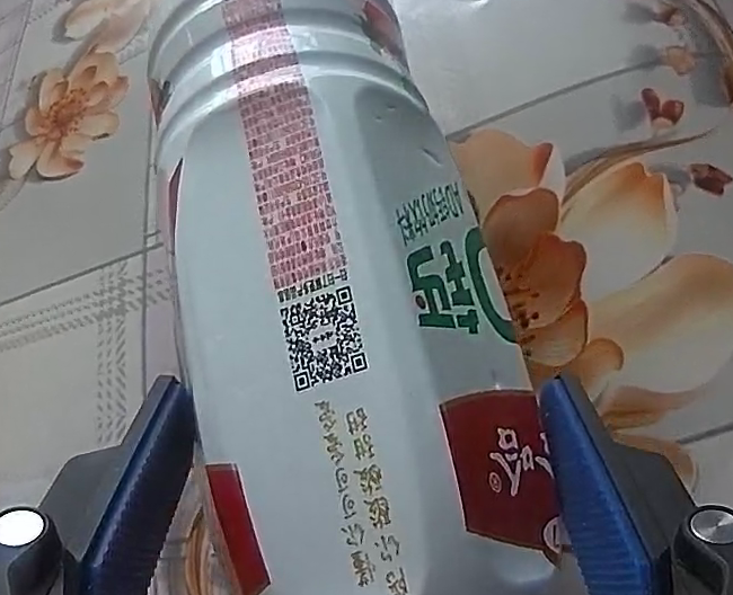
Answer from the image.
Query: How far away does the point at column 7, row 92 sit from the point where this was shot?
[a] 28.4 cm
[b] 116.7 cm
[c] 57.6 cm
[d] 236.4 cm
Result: a
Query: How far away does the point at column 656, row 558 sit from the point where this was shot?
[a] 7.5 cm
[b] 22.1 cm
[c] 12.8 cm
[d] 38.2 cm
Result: a
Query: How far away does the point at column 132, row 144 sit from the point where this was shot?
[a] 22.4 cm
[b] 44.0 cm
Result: a
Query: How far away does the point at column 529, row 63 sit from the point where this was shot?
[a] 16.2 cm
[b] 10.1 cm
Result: a
